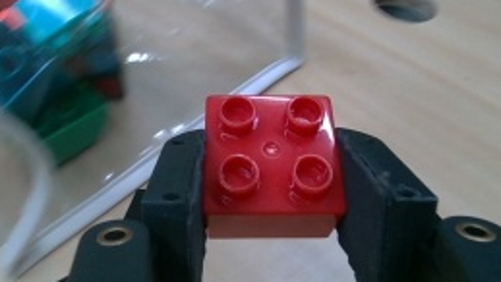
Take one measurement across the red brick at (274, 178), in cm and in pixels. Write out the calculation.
True size ≈ 3.6 cm
Edge pixels: (274, 95), (274, 236)
Size in pixels = 236 − 95 = 141 px
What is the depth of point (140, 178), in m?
0.210
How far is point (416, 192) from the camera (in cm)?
7.1
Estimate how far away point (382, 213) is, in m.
0.071
